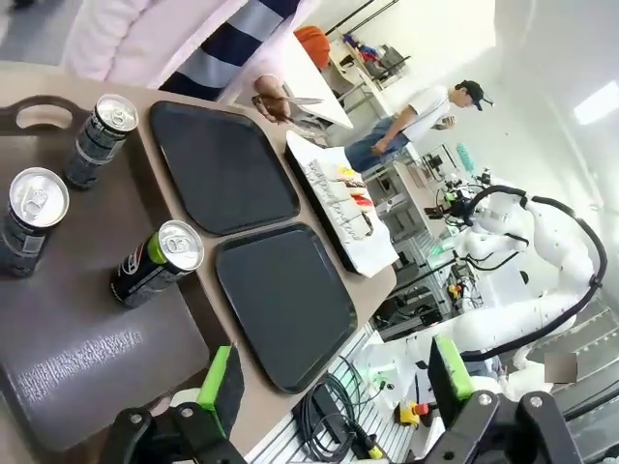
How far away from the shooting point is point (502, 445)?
0.273ft

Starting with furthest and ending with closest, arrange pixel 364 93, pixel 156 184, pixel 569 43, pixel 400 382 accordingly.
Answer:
1. pixel 364 93
2. pixel 569 43
3. pixel 400 382
4. pixel 156 184

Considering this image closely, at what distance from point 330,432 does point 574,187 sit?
3804 mm

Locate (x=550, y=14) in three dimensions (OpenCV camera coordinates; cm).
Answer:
(223.4, -225.1, 222.1)

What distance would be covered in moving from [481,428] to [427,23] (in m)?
4.660

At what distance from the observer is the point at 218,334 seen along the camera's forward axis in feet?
1.406

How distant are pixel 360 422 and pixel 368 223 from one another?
1.800 feet

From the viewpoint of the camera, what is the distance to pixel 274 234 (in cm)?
65.9

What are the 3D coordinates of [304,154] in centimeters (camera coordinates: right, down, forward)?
(-3.0, -23.1, 82.0)

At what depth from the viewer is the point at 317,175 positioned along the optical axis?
0.820 m

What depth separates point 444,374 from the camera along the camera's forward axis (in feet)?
0.364

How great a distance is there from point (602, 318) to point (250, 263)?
4.118m

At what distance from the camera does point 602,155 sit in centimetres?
253.0

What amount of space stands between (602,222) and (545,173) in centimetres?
87.7

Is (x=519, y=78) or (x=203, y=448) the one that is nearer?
(x=203, y=448)

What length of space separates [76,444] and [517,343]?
920 millimetres

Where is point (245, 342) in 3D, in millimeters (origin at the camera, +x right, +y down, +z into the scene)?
(-103, 134, 486)

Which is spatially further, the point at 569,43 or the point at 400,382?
the point at 569,43

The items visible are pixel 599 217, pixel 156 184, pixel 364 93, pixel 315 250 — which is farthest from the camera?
pixel 364 93

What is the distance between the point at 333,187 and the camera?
84.6cm

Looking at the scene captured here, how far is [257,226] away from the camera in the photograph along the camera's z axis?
63.3 cm

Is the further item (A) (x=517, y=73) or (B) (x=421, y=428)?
(A) (x=517, y=73)

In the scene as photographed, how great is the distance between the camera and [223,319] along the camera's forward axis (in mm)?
471
